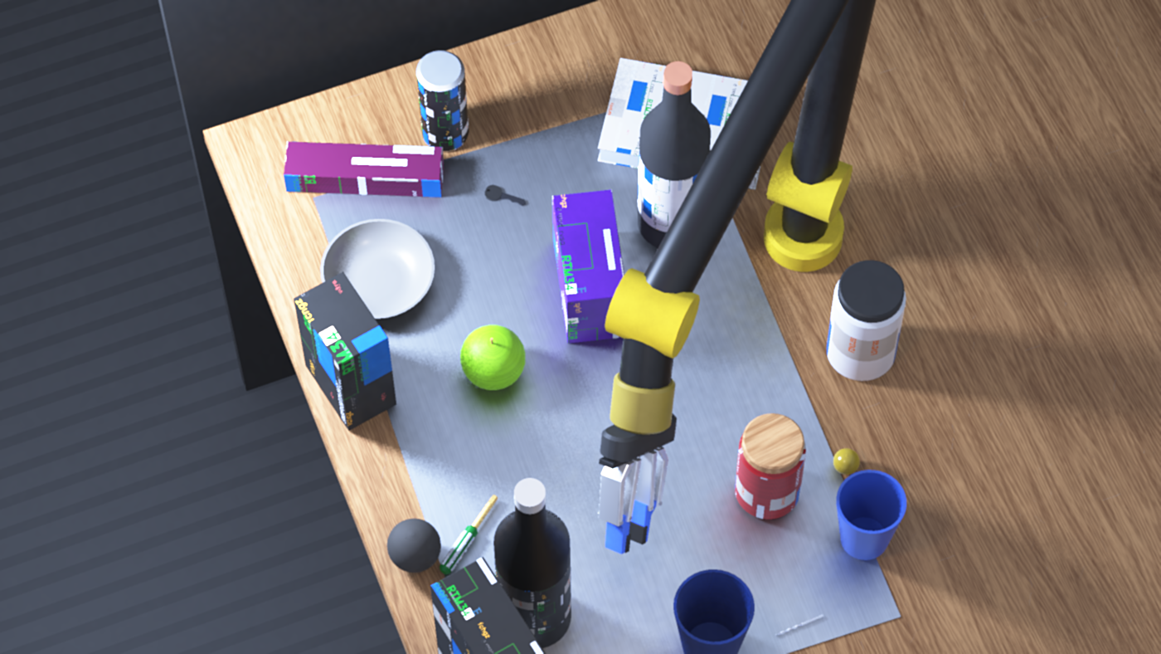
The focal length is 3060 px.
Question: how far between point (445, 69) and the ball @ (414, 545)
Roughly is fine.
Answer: 0.5 m.

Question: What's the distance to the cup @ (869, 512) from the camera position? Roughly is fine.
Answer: 3.2 m.

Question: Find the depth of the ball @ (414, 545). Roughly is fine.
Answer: 3.2 m.

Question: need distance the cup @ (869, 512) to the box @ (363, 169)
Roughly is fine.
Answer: 0.7 m.

